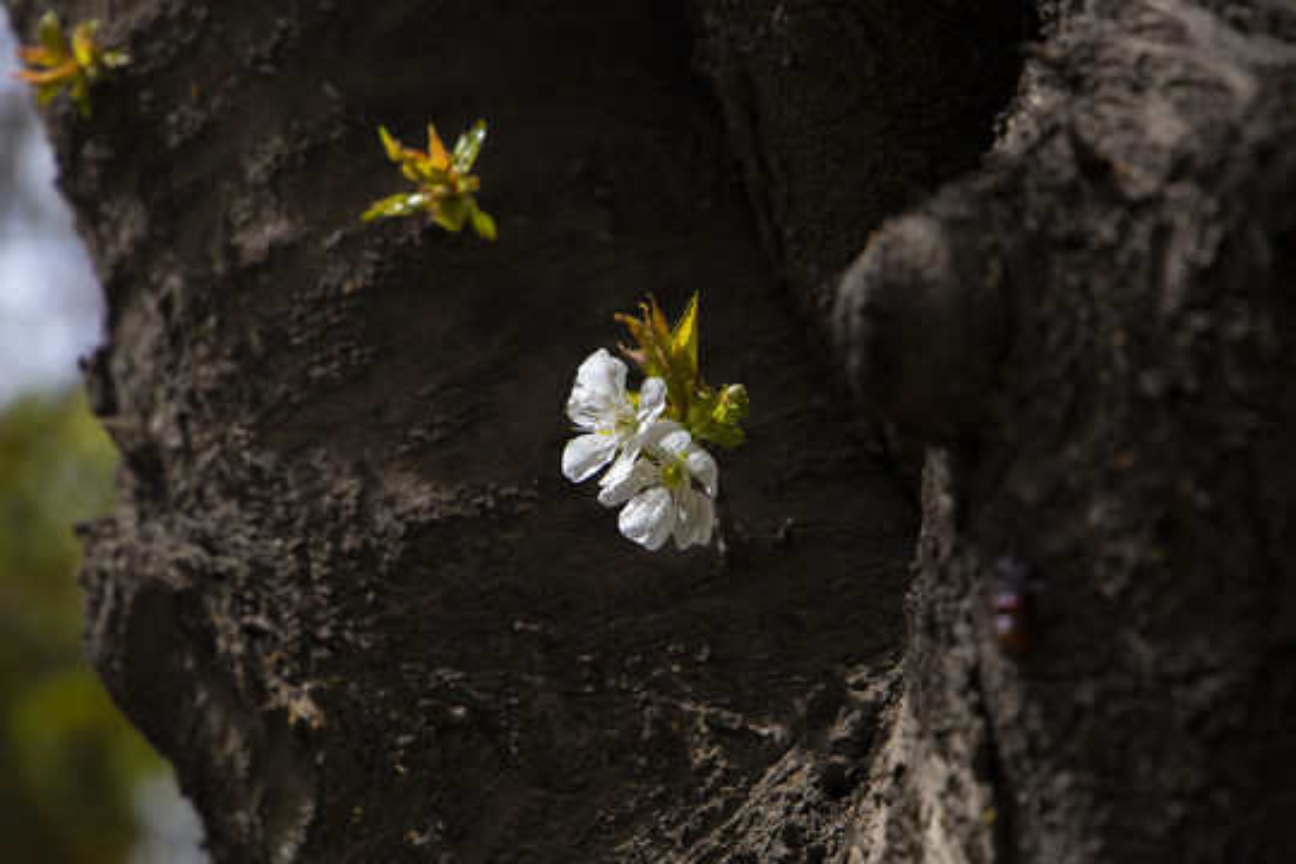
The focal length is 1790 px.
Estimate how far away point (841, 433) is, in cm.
44.6
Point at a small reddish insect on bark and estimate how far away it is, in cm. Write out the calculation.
Pixel: (1014, 606)
Opposite edges: (1011, 558), (1016, 656)
Size in pixels = √((1016 − 1011)² + (656 − 558)²) = 98 px
Physical size ≈ 1.7 cm
Distance from the camera = focal length × physical size ÷ size in pixels = 1790 × 1.7 ÷ 98 = 31.1 cm
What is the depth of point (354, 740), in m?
0.430
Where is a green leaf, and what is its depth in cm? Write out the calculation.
Pixel: (687, 334)
Opposite edges: (690, 366), (694, 291)
Size in pixels = √((694 − 690)² + (366 − 291)²) = 75 px
Physical size ≈ 1.7 cm
Distance from the camera = focal length × physical size ÷ size in pixels = 1790 × 1.7 ÷ 75 = 40.6 cm
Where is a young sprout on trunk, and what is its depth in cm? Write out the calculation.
Pixel: (654, 433)
Opposite edges: (649, 298), (661, 546)
Size in pixels = √((661 − 649)² + (546 − 298)²) = 248 px
Physical size ≈ 5.5 cm
Distance from the camera = focal length × physical size ÷ size in pixels = 1790 × 5.5 ÷ 248 = 39.7 cm
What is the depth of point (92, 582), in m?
0.506
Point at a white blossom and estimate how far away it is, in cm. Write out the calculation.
Pixel: (608, 416)
Opposite edges: (579, 481), (625, 366)
Size in pixels = √((625 − 579)² + (481 − 366)²) = 124 px
Physical size ≈ 2.8 cm
Distance from the camera = focal length × physical size ÷ size in pixels = 1790 × 2.8 ÷ 124 = 40.4 cm
